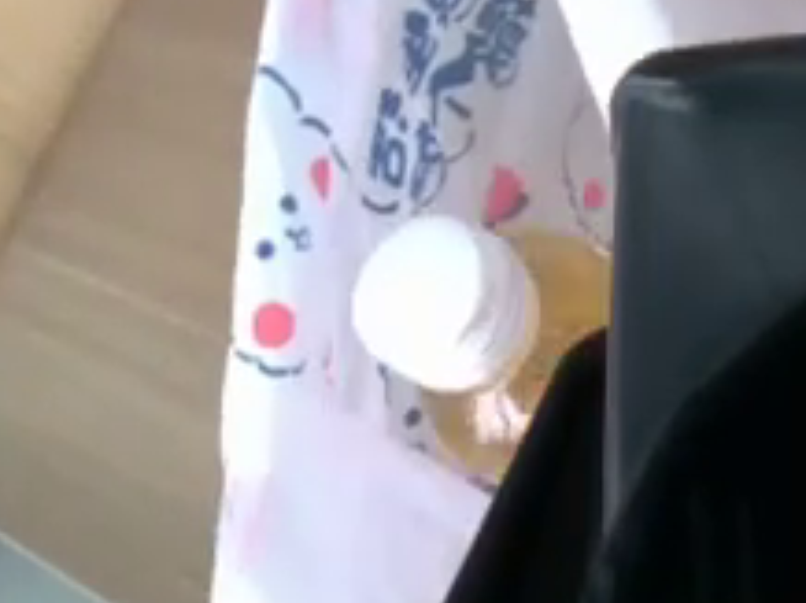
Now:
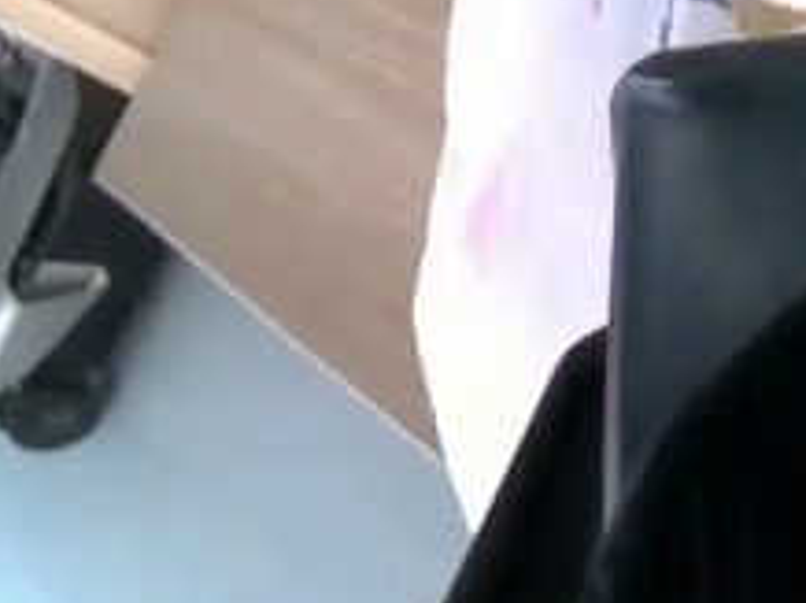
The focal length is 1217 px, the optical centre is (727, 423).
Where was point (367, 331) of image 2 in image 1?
[166, 588]
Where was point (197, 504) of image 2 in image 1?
out of view
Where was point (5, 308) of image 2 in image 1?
out of view
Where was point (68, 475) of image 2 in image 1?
out of view
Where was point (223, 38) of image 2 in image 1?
[14, 340]
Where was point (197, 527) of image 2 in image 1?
out of view
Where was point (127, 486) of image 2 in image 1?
out of view
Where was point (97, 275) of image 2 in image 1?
out of view
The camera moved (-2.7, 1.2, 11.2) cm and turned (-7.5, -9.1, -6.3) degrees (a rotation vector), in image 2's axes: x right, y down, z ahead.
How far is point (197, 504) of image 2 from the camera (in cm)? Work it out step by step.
Match in image 1: out of view, so can't triangulate
Depth by eye ≈ 156.8 cm
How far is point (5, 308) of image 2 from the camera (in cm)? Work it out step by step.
Match in image 1: out of view, so can't triangulate
Depth by eye ≈ 148.6 cm
